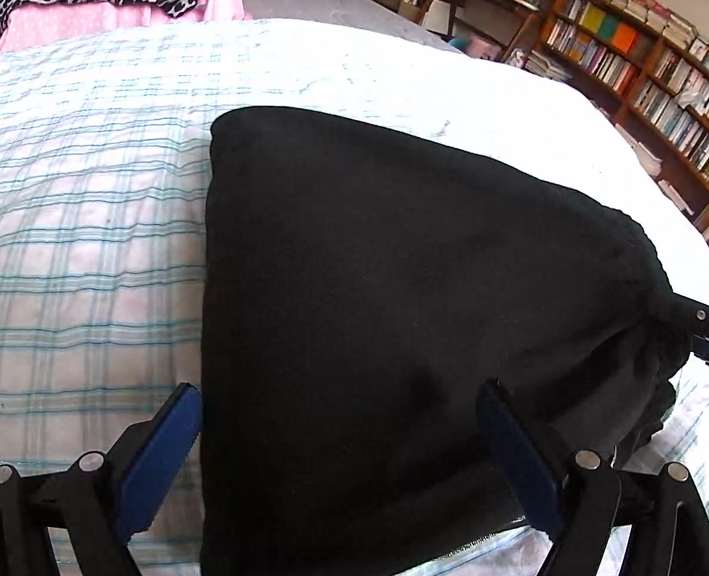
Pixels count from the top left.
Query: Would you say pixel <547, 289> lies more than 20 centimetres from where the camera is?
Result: No.
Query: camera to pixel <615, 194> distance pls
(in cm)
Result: 40.9 centimetres.
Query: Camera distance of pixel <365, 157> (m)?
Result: 0.186 metres.
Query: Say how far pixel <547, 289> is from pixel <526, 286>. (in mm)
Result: Best guess: 13 millimetres.
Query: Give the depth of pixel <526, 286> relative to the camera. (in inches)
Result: About 6.2 inches.
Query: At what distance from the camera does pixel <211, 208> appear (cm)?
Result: I'd say 17.5 centimetres.
